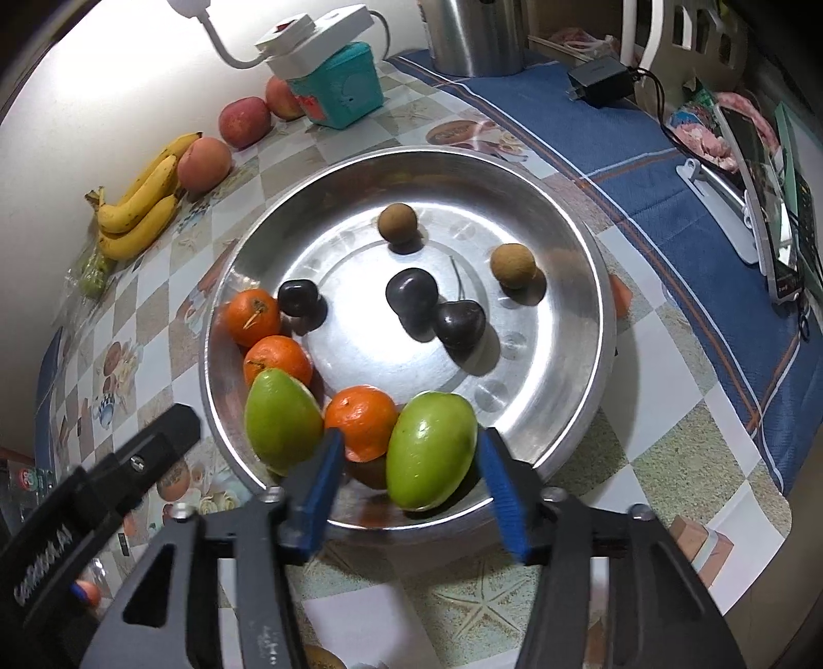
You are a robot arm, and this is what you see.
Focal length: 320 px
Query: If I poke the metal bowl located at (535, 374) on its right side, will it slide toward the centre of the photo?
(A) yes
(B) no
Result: A
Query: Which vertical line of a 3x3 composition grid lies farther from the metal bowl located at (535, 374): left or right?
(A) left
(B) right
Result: A
